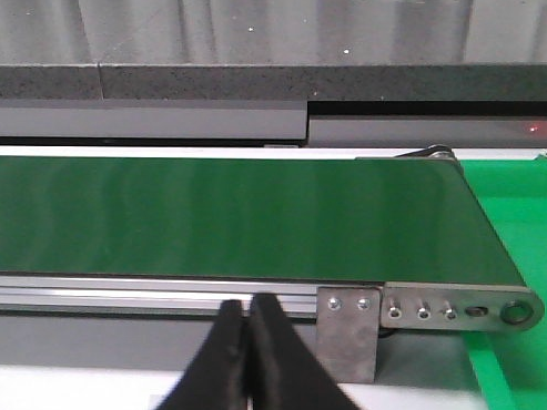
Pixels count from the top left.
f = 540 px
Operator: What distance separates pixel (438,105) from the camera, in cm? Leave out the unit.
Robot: 57.6
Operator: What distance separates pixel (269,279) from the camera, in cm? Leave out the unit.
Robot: 29.6
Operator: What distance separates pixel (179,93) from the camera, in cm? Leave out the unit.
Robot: 56.6
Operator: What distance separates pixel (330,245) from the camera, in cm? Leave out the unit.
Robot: 32.0
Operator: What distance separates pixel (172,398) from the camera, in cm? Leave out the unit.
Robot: 7.7
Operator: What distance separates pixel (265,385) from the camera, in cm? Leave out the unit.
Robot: 8.2
